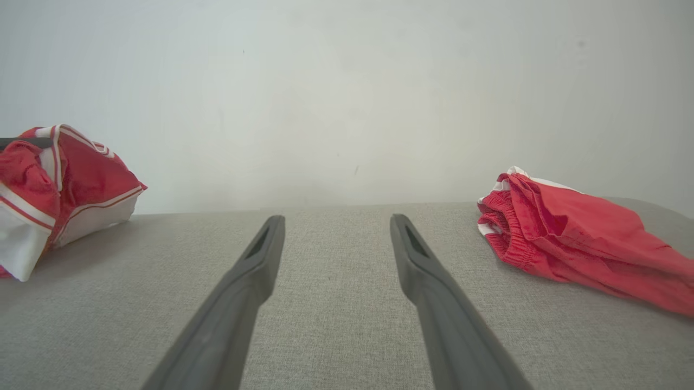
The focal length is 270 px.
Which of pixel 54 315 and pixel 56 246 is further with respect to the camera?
pixel 56 246

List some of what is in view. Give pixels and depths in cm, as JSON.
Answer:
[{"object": "held garment", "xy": [81, 174], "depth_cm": 33.0}]

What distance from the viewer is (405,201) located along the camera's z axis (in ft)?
1.785

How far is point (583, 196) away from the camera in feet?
0.919

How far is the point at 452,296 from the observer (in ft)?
0.236

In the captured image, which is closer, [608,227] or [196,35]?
[608,227]

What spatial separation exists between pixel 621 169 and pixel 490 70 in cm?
29.9

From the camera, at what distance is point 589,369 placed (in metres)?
0.158

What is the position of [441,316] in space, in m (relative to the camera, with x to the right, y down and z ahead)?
(0.024, 0.032, 0.069)

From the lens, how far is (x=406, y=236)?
0.315 ft

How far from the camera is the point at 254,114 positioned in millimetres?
510

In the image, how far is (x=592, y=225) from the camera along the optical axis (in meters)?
0.229

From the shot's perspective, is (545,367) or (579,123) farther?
(579,123)

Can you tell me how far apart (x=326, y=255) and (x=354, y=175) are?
0.905 feet

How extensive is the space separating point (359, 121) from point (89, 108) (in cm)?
59.5

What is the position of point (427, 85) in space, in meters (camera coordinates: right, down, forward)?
(0.133, -0.182, 0.451)

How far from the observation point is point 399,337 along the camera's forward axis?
0.191 metres

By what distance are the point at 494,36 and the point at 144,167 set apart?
74.1 cm
